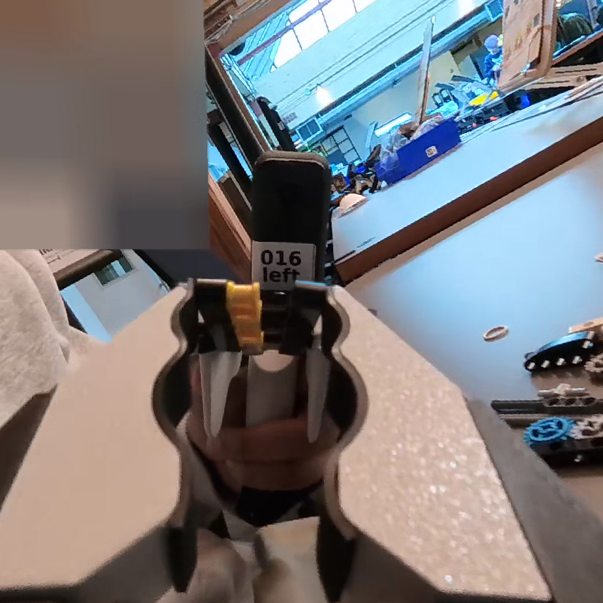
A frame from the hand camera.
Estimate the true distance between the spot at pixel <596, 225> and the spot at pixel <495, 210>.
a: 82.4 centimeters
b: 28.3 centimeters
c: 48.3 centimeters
b
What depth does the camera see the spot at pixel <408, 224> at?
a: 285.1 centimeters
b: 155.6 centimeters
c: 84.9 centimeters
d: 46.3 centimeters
c
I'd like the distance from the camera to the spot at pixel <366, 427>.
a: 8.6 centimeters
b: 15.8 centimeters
a
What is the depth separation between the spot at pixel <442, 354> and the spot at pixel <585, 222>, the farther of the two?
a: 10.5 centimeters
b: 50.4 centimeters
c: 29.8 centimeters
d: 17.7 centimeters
a
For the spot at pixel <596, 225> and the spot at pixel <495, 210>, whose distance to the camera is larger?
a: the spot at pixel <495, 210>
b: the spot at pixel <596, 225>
a
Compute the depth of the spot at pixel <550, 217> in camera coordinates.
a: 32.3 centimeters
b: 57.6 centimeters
b
